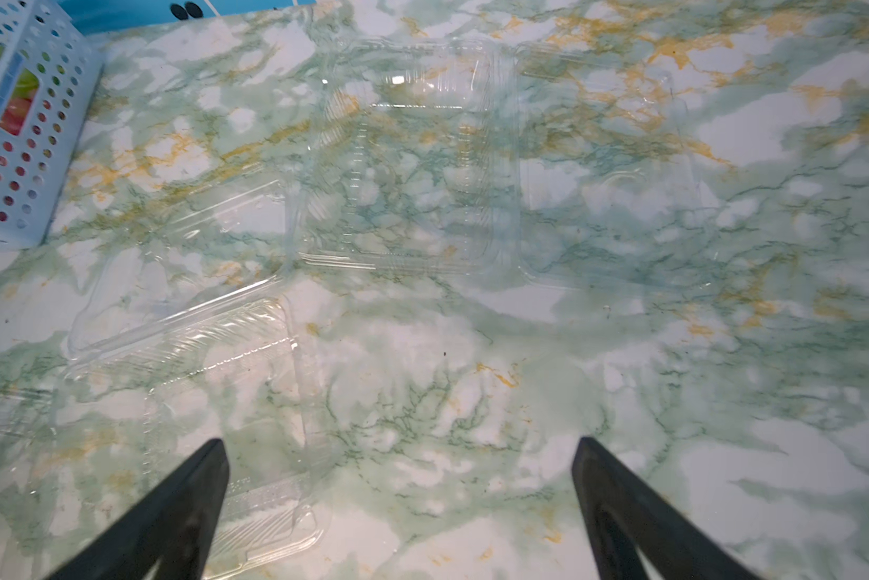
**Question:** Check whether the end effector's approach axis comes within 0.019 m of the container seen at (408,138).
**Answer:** No

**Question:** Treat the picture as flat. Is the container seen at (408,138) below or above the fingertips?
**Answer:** Above

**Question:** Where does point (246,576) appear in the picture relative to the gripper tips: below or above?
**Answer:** Below

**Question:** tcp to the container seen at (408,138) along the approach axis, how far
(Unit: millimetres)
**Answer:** 257 mm

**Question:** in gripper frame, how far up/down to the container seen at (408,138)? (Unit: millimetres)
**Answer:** Up by 36 mm

